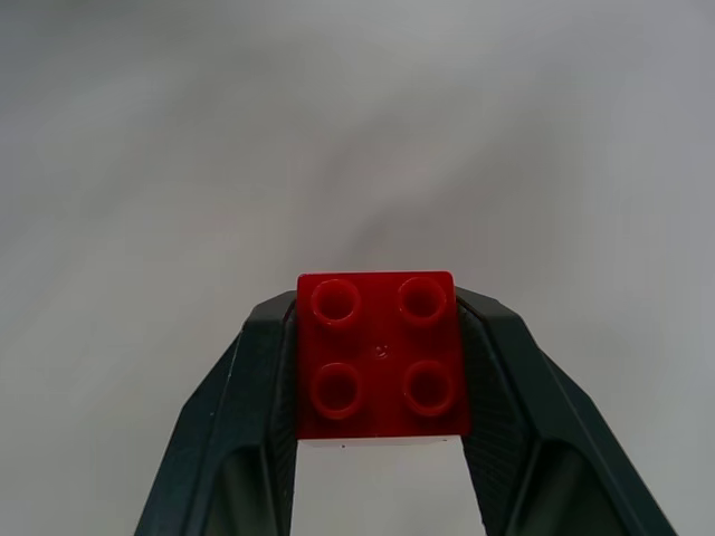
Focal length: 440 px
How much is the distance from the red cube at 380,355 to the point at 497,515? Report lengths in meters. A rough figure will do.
Approx. 0.03 meters.
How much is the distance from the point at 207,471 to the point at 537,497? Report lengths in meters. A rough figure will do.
Approx. 0.05 meters.
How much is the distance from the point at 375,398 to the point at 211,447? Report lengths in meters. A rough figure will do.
Approx. 0.03 meters.
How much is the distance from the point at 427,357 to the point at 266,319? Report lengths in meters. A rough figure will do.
Approx. 0.03 meters.
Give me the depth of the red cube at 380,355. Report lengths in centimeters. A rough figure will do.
Approx. 8 centimeters.
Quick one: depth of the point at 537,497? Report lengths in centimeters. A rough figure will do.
Approx. 6 centimeters.
